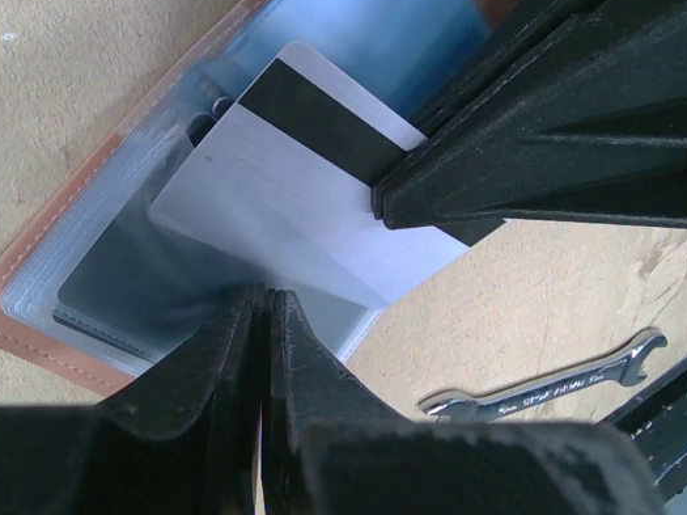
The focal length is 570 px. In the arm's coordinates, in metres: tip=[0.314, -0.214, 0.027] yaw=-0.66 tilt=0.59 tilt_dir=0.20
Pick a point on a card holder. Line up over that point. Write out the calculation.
Card holder: at (67, 295)
Going straight down, the gripper lands at: (239, 261)
Gap right in the image: about -0.048 m
Gap up in the image: about 0.010 m, after correcting for the viewing angle (in raw pixels, the point is below the landing spot)
Image right, in the arm's axes = (cos(yaw), sin(yaw)) = (cos(-0.66), sin(-0.66)) = (0.790, -0.613)
Image up, in the arm's axes = (-sin(yaw), cos(yaw)) = (0.613, 0.790)
Move = gap right * image right + gap up * image up = -0.048 * (0.790, -0.613) + 0.010 * (0.613, 0.790) = (-0.032, 0.037) m
New position = tip + move = (0.314, -0.214) + (-0.032, 0.037) = (0.282, -0.177) m
Length of the move = sqrt((-0.032)^2 + 0.037^2) = 0.049 m
Lined up to begin with (within 0.02 m)? 0.049 >= 0.02, so no
